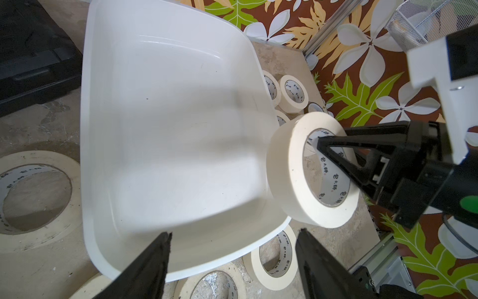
The end effector points straight at the tape roll at [276, 278] after shifting 7.3 cm right and 25.9 cm down.
The approach depth from the fingertips to the tape roll at [276, 278] is about 11.3 cm.
